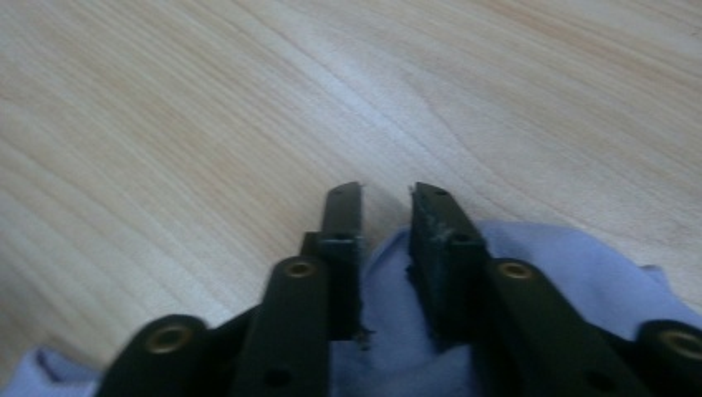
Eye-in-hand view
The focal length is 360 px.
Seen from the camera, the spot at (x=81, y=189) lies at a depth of 13.2cm.
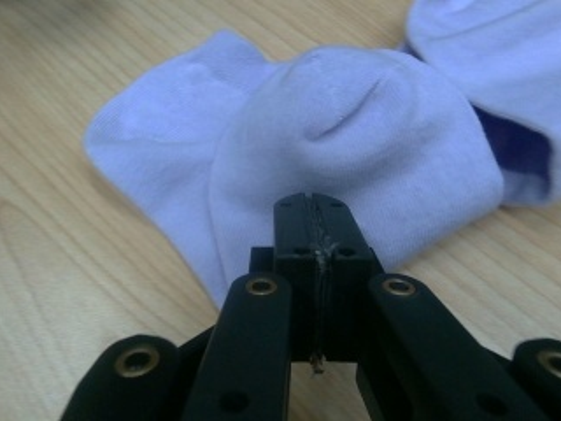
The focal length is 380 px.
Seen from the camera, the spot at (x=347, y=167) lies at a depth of 9.5cm.
